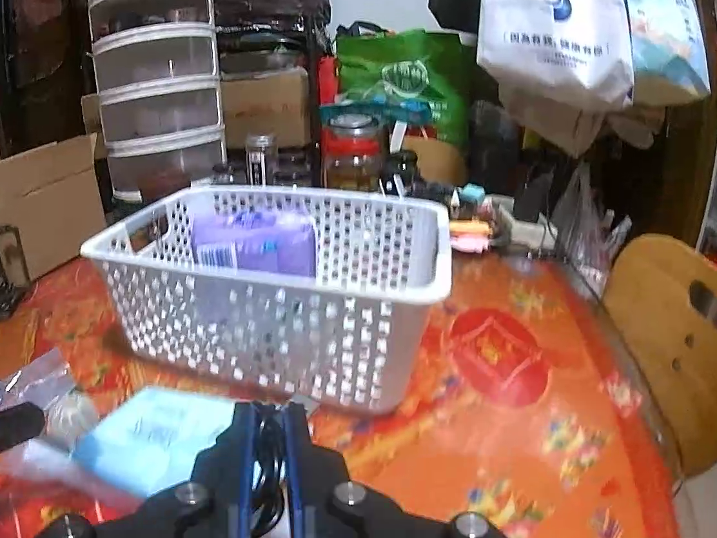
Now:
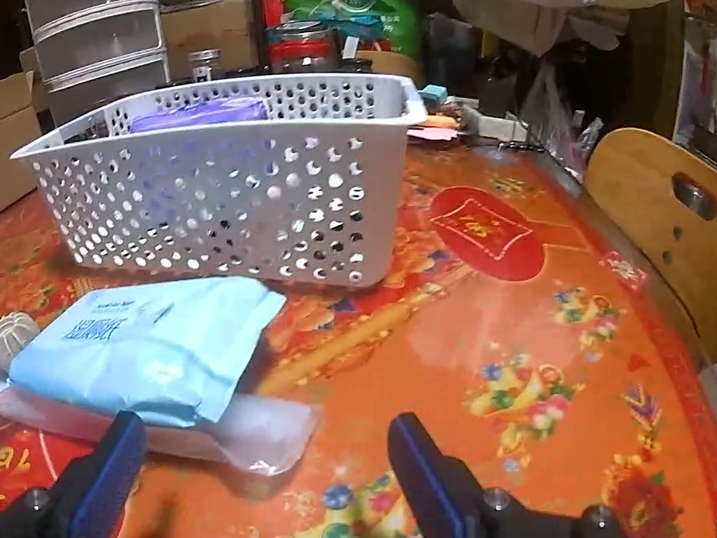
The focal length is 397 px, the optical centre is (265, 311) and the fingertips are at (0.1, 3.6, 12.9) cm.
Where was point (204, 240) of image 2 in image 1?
[250, 358]
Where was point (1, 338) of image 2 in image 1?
[66, 416]
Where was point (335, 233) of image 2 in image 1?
[361, 373]
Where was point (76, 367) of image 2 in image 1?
[140, 466]
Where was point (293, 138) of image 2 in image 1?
[335, 297]
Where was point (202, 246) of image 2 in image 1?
[247, 357]
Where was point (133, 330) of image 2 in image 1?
[189, 443]
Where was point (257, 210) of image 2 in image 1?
[297, 345]
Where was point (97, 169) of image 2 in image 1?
[162, 284]
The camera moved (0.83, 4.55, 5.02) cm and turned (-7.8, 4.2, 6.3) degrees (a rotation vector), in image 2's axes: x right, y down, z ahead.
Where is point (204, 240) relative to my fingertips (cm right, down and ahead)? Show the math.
Same point in image 1: (250, 358)
Lens distortion: small
With the camera's turn undone = (250, 358) rotated by (7.8, -4.2, -6.3) degrees = (223, 307)
Parallax in y = 307 - 240 = 67 px
Pixels from centre = 307 - 311 = -4 px
Depth = (focal length * move down - pixels from centre * move ahead) / parallax = (397 * 4.55 - (-4) * 5.02) / 67 = (1806.35 - (-20.08)) / 67 = 1826.43 / 67 = 27.3 cm
Right of the camera: about -4.3 cm
Down from the camera: about -5.0 cm
From the fingertips = (right, down, depth) - fingertips = (-4.3, -5.0, 27.3) - (0.1, 3.6, 12.9) = (-4.4, -8.6, 14.4) cm
Between the fingers? no
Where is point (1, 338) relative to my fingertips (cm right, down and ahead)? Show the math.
Same point in image 1: (66, 416)
Lens distortion: too large to triangulate
Estimated depth: about 22.5 cm
Right of the camera: about -17.9 cm
Down from the camera: about 1.8 cm
From the fingertips = (right, down, depth) - fingertips = (-17.9, 1.8, 22.5) - (0.1, 3.6, 12.9) = (-18.0, -1.8, 9.6) cm
Between the fingers? no
